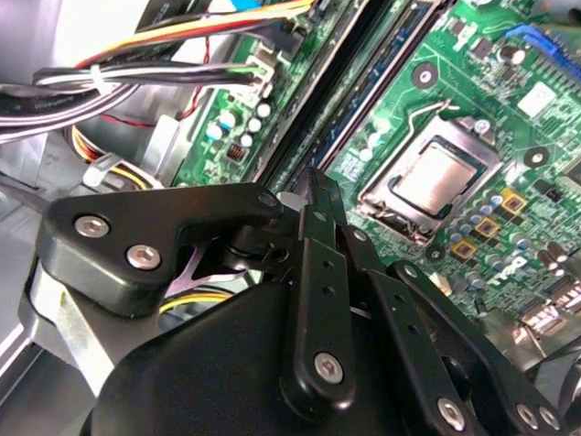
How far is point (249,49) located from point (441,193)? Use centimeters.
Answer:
12.1 centimeters.
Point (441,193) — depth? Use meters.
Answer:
0.192 meters.
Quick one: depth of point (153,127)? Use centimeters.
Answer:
20.3 centimeters.
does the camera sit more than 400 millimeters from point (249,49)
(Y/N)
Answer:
N.
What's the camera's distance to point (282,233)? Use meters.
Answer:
0.119 meters.
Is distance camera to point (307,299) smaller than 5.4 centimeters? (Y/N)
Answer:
N.
